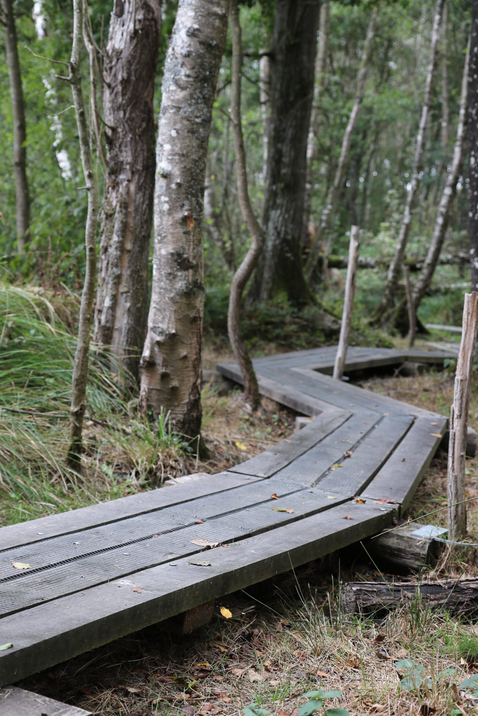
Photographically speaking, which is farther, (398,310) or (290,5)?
(398,310)

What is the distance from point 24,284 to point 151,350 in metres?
2.49

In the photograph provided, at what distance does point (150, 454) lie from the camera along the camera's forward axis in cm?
378

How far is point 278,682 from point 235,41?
5162 millimetres

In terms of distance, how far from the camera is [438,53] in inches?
404

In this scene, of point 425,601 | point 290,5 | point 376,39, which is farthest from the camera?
point 376,39

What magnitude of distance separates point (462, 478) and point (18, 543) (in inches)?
88.9

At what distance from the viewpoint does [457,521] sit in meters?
3.07

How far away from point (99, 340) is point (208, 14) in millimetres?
2599

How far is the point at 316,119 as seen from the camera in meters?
12.3

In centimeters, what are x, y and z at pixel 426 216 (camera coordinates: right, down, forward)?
(778, -589, 2328)

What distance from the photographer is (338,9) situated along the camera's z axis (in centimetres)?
1636

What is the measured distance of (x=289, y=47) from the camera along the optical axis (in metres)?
8.77

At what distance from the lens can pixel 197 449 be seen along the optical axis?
13.6 ft

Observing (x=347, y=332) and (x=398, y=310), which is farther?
(x=398, y=310)

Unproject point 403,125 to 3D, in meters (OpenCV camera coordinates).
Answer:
(8.73, -12.37, 29.89)

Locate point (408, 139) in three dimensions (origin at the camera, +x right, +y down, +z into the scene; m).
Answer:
(8.49, -10.94, 28.06)

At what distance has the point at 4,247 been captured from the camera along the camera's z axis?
349 inches

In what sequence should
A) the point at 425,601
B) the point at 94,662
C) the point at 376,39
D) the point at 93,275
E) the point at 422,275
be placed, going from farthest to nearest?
1. the point at 376,39
2. the point at 422,275
3. the point at 93,275
4. the point at 425,601
5. the point at 94,662

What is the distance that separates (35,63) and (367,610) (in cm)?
1027

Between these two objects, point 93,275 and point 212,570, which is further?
point 93,275

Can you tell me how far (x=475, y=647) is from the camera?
2.17m

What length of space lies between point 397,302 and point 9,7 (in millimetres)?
9669
